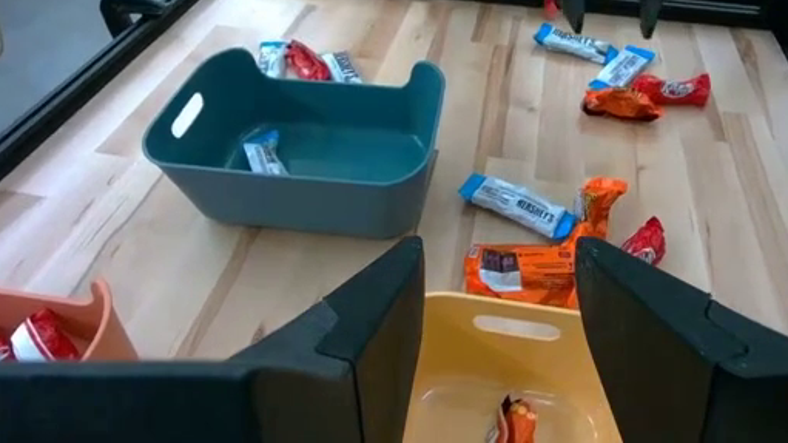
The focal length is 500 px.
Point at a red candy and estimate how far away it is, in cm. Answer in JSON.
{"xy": [670, 93], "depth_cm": 49.4}
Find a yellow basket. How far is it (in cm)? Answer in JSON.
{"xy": [505, 348], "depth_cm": 28.3}
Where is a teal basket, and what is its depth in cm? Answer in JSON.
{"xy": [356, 128], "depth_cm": 45.6}
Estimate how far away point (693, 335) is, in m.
0.064
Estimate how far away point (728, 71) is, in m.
0.546
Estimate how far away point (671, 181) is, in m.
0.432
